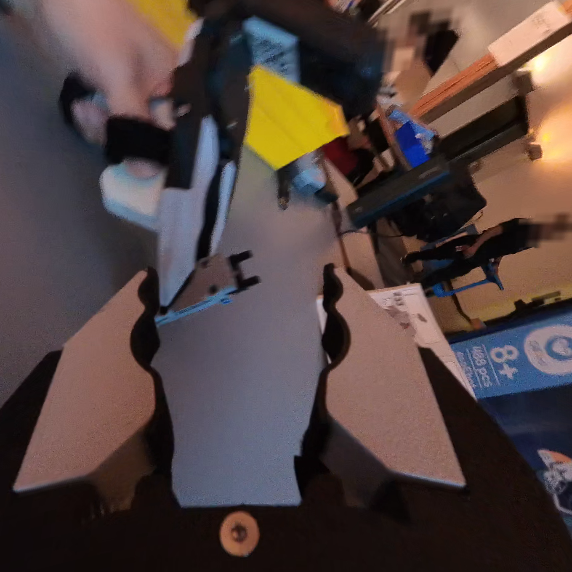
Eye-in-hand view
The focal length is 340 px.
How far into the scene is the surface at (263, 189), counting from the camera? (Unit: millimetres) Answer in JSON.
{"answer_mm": 428}

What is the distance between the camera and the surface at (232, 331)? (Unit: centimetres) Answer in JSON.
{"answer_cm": 27.7}

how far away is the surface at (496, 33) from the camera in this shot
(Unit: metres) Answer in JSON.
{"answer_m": 5.277}

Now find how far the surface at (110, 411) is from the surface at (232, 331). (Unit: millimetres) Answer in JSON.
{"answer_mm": 209}

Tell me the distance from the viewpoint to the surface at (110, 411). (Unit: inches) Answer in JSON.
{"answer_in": 2.7}

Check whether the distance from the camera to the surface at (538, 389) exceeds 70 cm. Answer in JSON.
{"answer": false}

